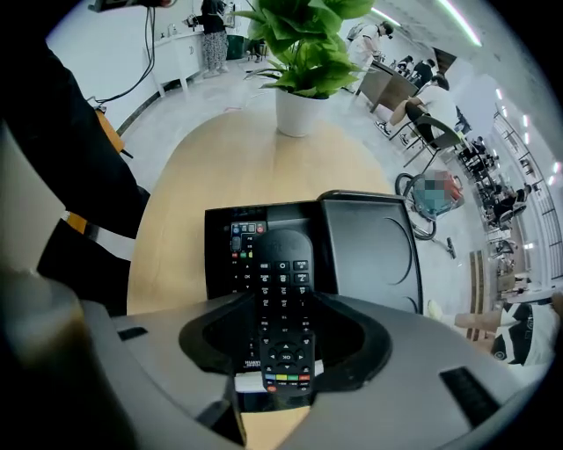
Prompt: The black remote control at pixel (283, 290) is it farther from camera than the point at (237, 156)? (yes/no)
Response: No.

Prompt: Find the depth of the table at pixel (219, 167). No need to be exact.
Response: Close to 22 cm.

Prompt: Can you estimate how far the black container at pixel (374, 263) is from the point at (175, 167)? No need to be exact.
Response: Roughly 36 cm.

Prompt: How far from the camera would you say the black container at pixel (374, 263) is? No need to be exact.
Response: The black container at pixel (374, 263) sits about 13 cm away.

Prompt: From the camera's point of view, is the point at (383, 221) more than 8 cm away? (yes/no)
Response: Yes.

